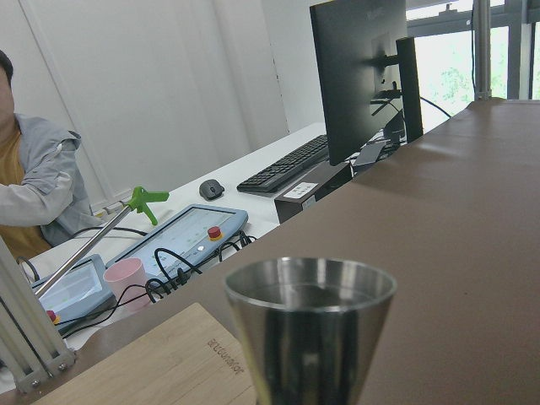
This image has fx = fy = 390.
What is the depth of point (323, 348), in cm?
9.7
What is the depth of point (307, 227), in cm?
69.3
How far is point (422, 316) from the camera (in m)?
0.45
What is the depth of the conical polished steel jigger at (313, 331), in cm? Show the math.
Real size ≈ 3.7 cm
Endpoints: (239, 331), (381, 331)
Apparent size = 381 − 239 = 142 px
Depth = focal length × real size / apparent size = 390 × 3.7 / 142 = 10.2 cm
